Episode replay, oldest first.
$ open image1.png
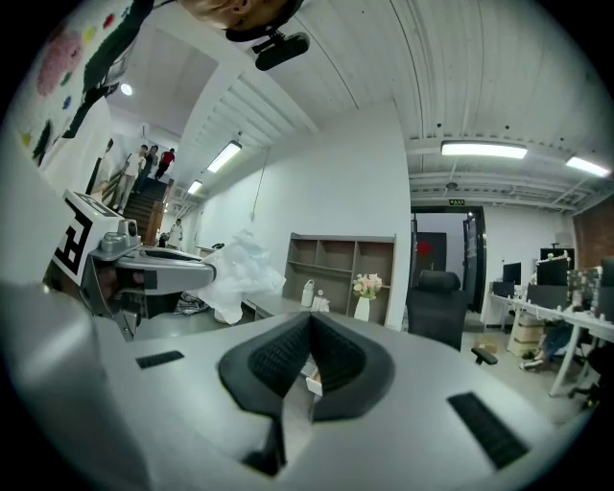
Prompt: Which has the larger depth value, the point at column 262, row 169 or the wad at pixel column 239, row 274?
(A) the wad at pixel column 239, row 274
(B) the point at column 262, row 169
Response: (B) the point at column 262, row 169

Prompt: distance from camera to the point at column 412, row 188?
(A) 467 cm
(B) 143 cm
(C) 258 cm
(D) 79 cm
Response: (C) 258 cm

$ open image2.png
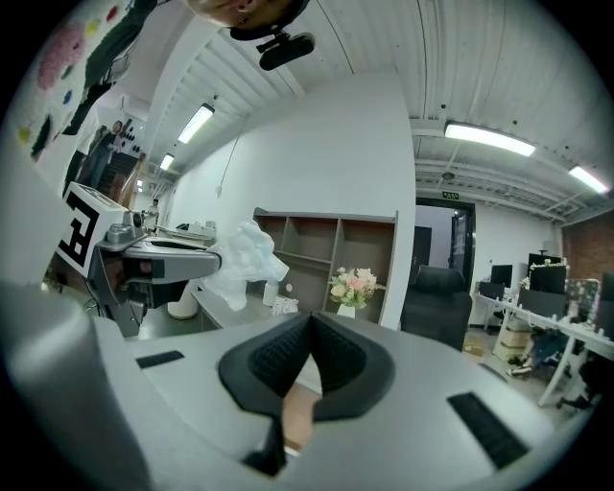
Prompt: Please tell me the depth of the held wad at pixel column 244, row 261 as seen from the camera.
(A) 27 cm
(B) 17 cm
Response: (B) 17 cm

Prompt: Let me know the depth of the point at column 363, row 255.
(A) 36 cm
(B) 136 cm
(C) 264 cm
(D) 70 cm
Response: (D) 70 cm

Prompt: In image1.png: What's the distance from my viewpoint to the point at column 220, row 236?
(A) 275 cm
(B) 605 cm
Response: (A) 275 cm

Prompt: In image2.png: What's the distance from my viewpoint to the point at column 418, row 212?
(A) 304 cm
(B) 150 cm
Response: (A) 304 cm

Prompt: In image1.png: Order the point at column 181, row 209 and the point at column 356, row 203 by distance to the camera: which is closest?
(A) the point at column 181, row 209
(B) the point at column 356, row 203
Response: (B) the point at column 356, row 203

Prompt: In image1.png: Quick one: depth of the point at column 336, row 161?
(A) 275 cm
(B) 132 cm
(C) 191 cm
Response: (B) 132 cm

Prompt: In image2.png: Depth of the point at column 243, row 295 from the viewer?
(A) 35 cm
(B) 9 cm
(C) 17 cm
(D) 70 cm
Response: (C) 17 cm

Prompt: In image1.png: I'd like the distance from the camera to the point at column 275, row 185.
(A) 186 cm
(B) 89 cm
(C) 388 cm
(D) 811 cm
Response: (A) 186 cm

